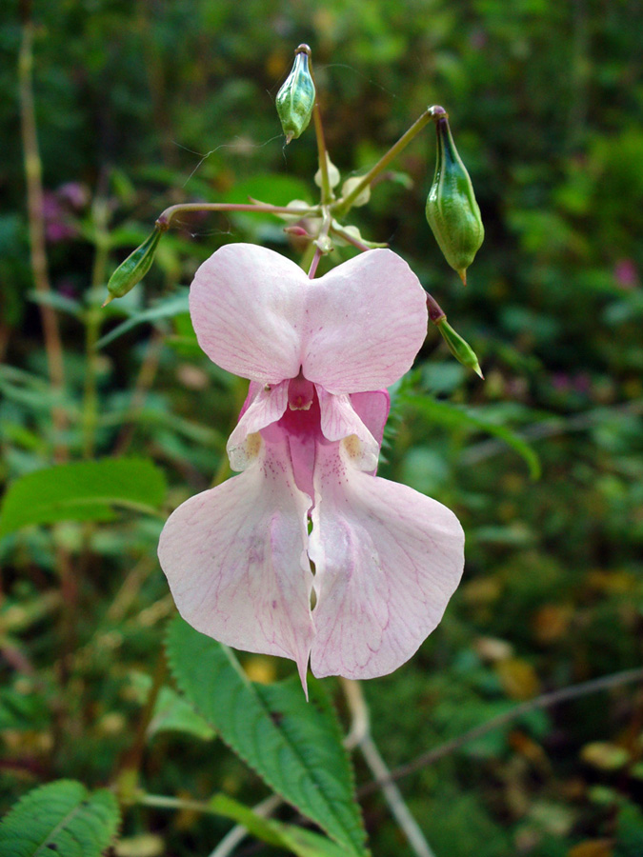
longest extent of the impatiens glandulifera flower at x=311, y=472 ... 4.0 cm.
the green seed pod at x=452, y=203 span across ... 0.5 cm.
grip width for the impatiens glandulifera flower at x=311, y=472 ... 2.7 cm.
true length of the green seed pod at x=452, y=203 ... 1.8 cm.
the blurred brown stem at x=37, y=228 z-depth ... 21.8 cm.
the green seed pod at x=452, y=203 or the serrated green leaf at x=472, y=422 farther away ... The serrated green leaf.
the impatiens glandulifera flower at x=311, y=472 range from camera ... 9.7 cm.
